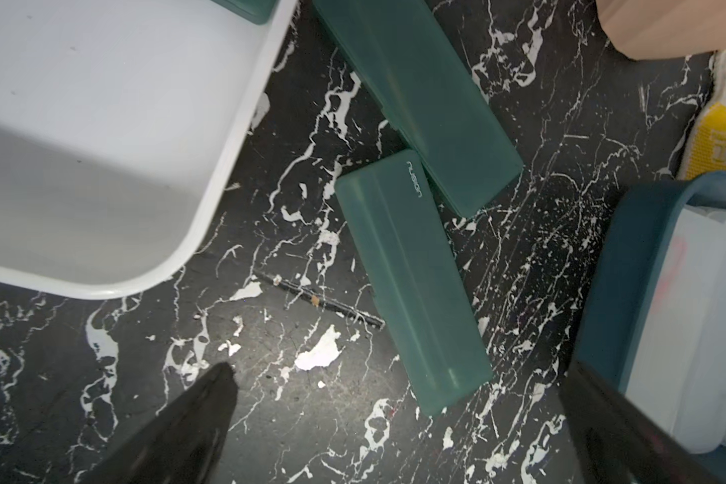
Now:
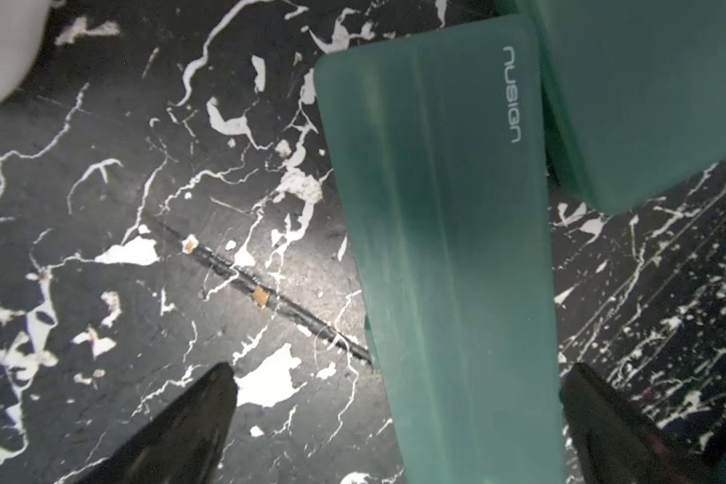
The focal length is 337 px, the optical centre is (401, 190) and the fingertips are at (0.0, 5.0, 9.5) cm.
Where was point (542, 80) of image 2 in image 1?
[425, 170]
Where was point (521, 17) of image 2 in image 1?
[411, 150]
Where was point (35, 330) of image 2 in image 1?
[197, 348]
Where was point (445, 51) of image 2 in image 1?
[384, 167]
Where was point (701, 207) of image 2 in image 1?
[519, 206]
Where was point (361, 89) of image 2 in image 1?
[352, 187]
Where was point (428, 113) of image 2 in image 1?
[382, 192]
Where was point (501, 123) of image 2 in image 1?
[412, 191]
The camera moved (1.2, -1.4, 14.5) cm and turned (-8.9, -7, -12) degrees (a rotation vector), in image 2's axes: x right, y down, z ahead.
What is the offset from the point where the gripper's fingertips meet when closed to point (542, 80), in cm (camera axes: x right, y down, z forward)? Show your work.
Match in image 1: (425, 170)
Lens distortion: small
Without the rotation = (425, 170) rotated by (8.9, 7, 12) degrees = (477, 126)
Parallax in x = 477 - 542 = -65 px
Pixels from centre = 477 - 401 = 76 px
Depth = (focal length * move right - pixels from centre * move ahead) / parallax = (337 * 1.2 - 76 * 14.5) / (-65) = (404.4 - 1102) / (-65) = -697.6 / (-65) = 10.7 cm
Right of the camera ≈ 4.5 cm
Down from the camera ≈ -3.3 cm
From the fingertips = (right, down, depth) - fingertips = (4.5, -3.3, 10.7) - (0.0, 5.0, 9.5) = (4.5, -8.3, 1.2) cm
If I closed now, would that point be between the fingertips? no
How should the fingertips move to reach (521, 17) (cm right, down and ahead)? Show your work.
Match in image 1: (411, 150)
Lens distortion: small
Without the rotation = (411, 150) rotated by (8.9, 7, 12) degrees = (467, 102)
Parallax in y = 102 - 17 = 85 px
Pixels from centre = 102 - 190 = -88 px
Depth = (focal length * move down - pixels from centre * move ahead) / parallax = (337 * (-1.4) - (-88) * 14.5) / 85 = (-471.8 - (-1276)) / 85 = 804.2 / 85 = 9.5 cm
Right of the camera ≈ 3.4 cm
Down from the camera ≈ -4.6 cm
From the fingertips = (right, down, depth) - fingertips = (3.4, -4.6, 9.5) - (0.0, 5.0, 9.5) = (3.4, -9.6, 0.0) cm
If I closed now, would that point be between the fingertips? no
